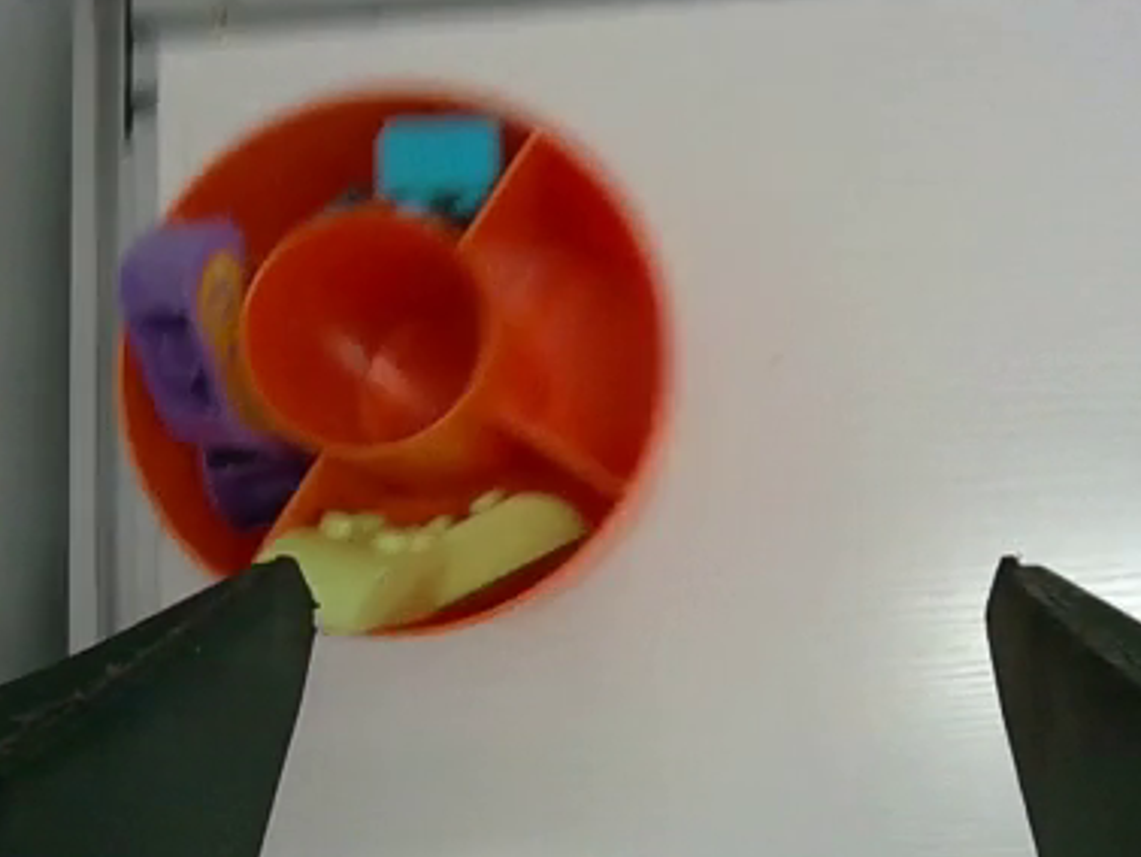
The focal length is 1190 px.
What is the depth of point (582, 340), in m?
0.385
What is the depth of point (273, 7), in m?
0.444
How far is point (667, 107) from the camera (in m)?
0.423
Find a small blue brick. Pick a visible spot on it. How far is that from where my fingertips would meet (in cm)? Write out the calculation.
Where the fingertips would meet: at (644, 591), depth ≈ 14.9 cm
Small blue brick: at (440, 162), depth ≈ 32.3 cm
Forward = object depth - fingertip depth = 32.3 - 14.9 = 17.4 cm
Right of the fingertips ≈ -6.4 cm
Down from the fingertips ≈ -9.5 cm
Distance = sqrt(forward^2 + right^2 + down^2) = sqrt(17.4^2 + (-6.4)^2 + (-9.5)^2) = 20.8 cm
